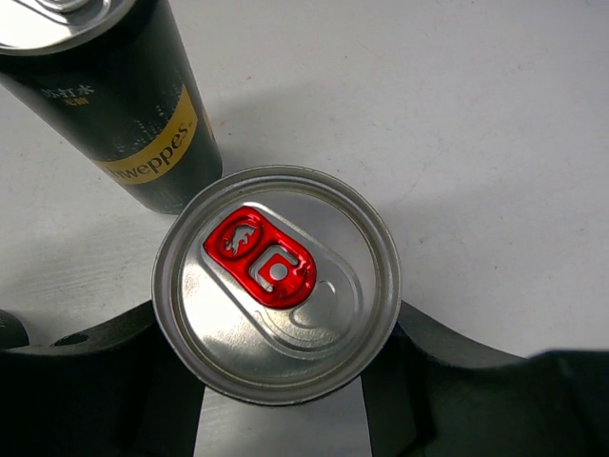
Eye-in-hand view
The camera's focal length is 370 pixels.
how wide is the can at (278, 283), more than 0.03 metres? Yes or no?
Yes.

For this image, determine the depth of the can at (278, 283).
Looks like 8.6 centimetres.

